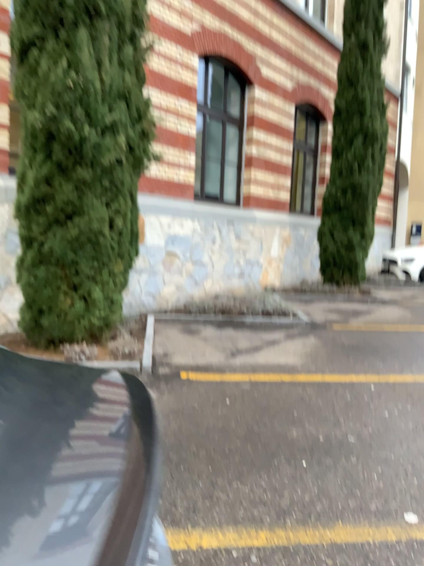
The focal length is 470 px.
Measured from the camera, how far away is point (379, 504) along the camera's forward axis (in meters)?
2.40

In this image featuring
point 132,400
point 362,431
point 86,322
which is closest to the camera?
point 132,400

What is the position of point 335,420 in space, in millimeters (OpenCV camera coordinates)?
(891, 1024, 3387)

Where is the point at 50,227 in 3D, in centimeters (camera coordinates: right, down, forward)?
(-149, -45, 439)

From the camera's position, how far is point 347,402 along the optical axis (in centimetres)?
373

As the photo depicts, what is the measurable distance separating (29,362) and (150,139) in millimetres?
4010

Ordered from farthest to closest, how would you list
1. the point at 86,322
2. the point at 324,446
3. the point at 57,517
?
the point at 86,322
the point at 324,446
the point at 57,517

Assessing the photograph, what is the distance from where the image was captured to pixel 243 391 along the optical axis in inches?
154

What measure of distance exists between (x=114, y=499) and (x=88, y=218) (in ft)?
12.8

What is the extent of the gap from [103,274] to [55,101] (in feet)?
5.25

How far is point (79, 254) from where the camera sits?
173 inches

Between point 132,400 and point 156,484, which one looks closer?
point 156,484

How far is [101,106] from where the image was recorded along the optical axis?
4207 mm

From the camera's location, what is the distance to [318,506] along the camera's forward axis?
7.75 ft

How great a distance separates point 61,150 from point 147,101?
1037 mm

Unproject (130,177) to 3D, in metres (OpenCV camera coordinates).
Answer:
(-0.79, -0.97, 4.62)

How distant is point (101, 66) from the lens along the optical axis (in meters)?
4.23

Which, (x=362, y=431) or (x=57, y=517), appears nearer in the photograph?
(x=57, y=517)

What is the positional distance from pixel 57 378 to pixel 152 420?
280 mm

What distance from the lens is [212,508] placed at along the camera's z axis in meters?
2.31

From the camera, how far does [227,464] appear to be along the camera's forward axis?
273 cm

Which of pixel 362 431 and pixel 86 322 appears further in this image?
pixel 86 322

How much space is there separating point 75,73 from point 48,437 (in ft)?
13.0
